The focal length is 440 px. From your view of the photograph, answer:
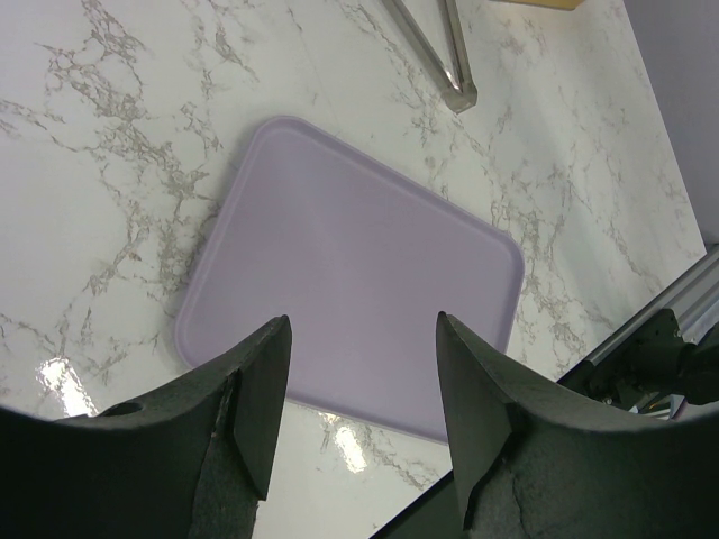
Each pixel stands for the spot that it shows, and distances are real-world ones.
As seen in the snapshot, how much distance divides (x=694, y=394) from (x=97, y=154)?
0.615 meters

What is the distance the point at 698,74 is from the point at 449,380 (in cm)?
74.8

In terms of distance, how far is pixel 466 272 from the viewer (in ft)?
1.472

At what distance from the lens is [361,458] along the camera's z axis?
1.256 feet

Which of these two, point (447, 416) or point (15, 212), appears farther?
point (15, 212)

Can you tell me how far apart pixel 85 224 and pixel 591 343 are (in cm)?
53.5

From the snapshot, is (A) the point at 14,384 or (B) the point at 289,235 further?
(B) the point at 289,235

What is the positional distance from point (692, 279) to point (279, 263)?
2.031 feet

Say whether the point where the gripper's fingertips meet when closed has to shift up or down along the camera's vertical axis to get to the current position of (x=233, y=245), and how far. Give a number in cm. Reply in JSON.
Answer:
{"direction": "up", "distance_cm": 3.9}

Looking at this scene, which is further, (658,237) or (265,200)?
(658,237)

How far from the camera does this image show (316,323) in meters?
0.371

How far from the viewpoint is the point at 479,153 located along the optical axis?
47.4cm

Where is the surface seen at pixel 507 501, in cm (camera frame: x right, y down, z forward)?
(2.4, 4.0, 7.6)

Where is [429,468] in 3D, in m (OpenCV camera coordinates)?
(0.060, 0.187, 0.414)

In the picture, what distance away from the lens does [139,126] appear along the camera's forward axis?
325 mm

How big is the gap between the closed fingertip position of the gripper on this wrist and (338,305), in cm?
23.4

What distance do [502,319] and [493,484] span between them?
400mm

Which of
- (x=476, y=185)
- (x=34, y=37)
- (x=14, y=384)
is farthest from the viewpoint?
(x=476, y=185)

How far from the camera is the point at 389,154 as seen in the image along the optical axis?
0.422 m

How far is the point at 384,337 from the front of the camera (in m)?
0.400

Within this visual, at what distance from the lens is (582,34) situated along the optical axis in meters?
0.574

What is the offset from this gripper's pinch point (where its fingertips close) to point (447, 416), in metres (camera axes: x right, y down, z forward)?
(0.025, 0.023, -0.023)

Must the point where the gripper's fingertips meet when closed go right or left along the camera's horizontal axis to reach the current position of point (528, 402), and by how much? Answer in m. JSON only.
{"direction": "right", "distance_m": 0.030}

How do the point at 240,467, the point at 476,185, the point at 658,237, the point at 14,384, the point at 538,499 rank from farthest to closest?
1. the point at 658,237
2. the point at 476,185
3. the point at 14,384
4. the point at 240,467
5. the point at 538,499

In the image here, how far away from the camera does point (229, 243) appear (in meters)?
0.344

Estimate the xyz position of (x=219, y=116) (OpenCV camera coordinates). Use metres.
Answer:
(-0.118, -0.124, 0.352)

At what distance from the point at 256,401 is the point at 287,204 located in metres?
0.283
